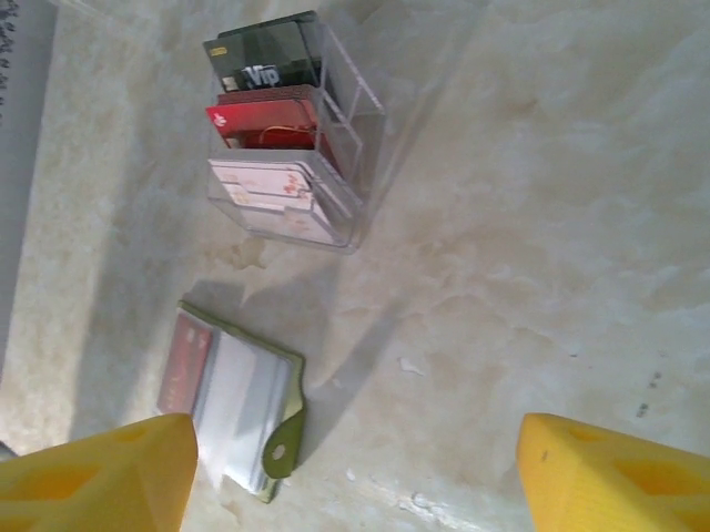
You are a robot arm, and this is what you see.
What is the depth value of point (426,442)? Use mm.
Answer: It's about 238mm away.
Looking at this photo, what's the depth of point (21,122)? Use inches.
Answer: 27.0in or so.
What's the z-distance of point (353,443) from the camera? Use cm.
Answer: About 26.5cm.
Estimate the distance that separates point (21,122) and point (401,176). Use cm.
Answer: Roughly 71.9cm in a straight line.
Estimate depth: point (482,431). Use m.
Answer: It's about 0.221m away.
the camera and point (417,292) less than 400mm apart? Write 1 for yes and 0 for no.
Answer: 1
